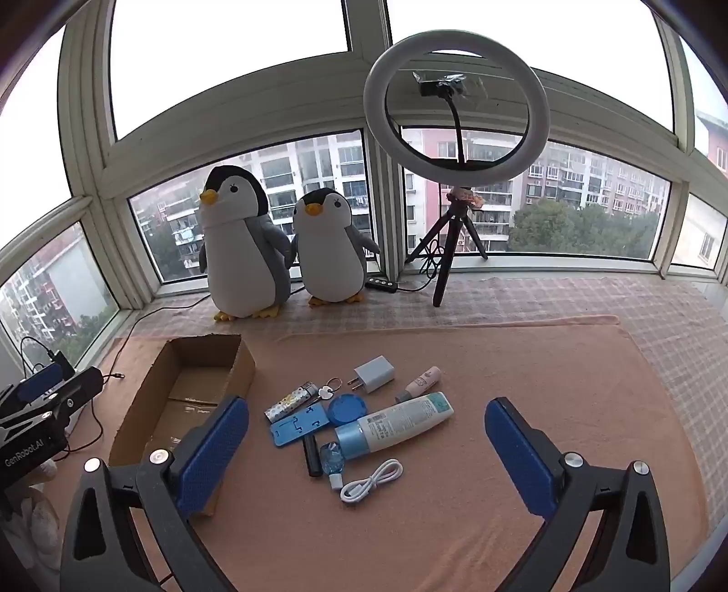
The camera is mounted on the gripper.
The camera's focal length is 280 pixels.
the surface at x=266, y=461 depth - 302 mm.
camera-to-surface at x=497, y=528 distance - 208 mm.
closest to lens, the surface at x=156, y=388 or the surface at x=497, y=476 - The surface at x=497, y=476.
camera-to-surface at x=389, y=270 distance - 571 mm.
distance camera to the surface at x=469, y=111 - 356 mm.
camera range to the surface at x=305, y=264 - 504 mm.
